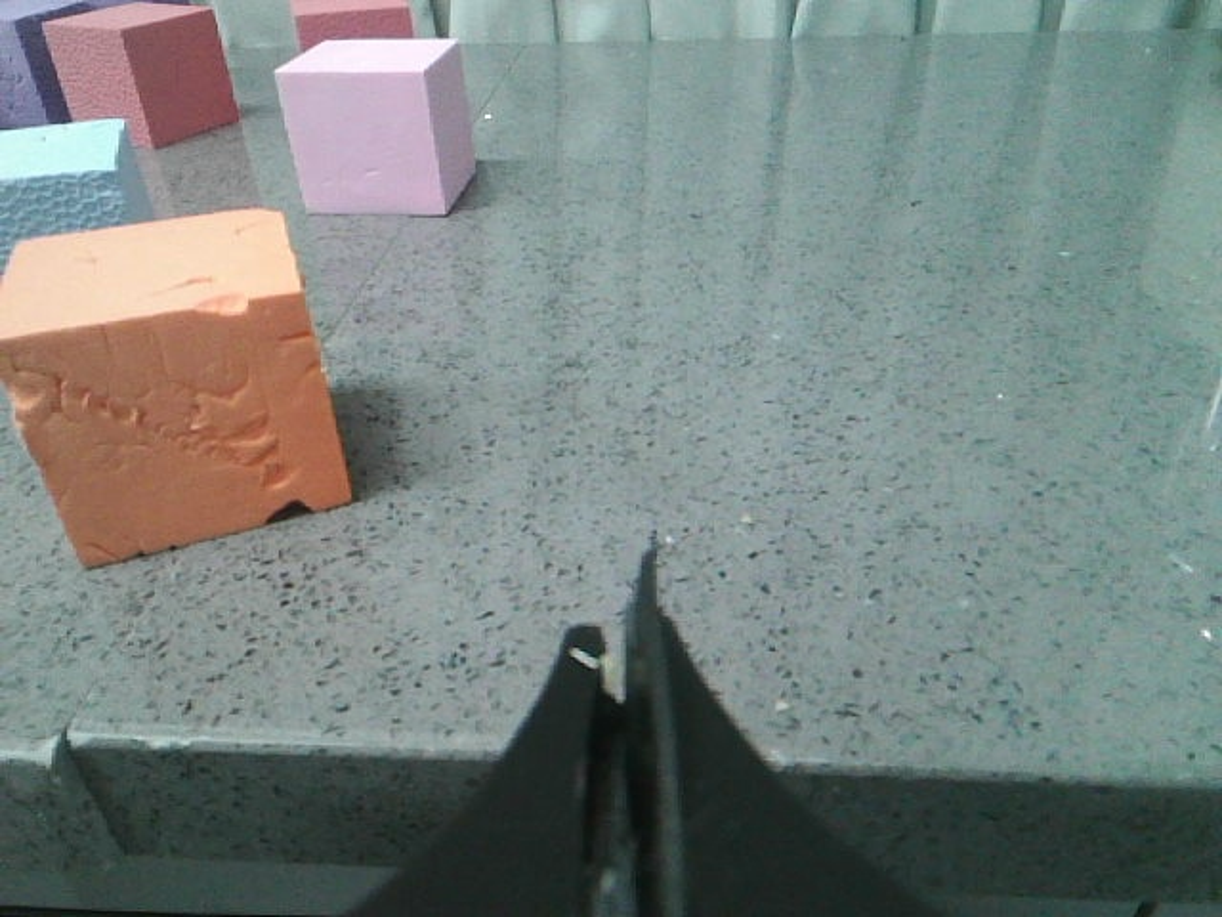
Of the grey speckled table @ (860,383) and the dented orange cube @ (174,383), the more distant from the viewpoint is the grey speckled table.
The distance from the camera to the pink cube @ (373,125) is 39.0 cm.
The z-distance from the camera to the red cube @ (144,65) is 48.8 cm.
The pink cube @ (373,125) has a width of 8.4 cm.
